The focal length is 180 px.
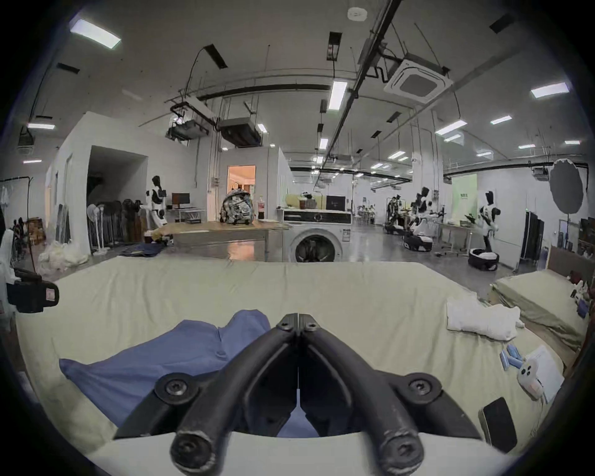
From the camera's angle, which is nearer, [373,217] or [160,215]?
[160,215]

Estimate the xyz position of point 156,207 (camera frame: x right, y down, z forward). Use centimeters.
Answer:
(-303.4, -66.5, 297.5)

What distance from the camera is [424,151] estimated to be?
4.95m

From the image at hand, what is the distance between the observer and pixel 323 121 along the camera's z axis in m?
6.77

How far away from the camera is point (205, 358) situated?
11.49 inches

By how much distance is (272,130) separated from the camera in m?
7.28

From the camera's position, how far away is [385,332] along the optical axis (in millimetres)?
395

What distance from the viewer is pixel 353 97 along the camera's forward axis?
317.4 centimetres

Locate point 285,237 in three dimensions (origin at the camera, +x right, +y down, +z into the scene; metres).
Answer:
(-0.101, -0.001, 1.497)

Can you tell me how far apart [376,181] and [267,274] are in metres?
7.95

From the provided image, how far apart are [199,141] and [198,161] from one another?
79.2 cm

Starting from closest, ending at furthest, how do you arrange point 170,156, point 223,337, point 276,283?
point 223,337 < point 276,283 < point 170,156

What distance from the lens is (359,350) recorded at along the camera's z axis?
1.125 ft

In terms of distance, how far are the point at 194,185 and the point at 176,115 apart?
2633mm

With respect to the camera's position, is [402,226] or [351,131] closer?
[402,226]

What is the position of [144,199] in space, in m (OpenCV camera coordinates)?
(-4.164, -1.051, 3.539)

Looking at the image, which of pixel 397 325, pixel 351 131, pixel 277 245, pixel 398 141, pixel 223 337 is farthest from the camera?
pixel 351 131

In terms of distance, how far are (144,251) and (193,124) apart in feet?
17.86

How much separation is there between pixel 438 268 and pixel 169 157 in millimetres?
7508

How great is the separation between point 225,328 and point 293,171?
8270mm

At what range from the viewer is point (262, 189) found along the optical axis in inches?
246.94

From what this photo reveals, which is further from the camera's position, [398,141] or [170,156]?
[398,141]

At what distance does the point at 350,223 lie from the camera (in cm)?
146.0
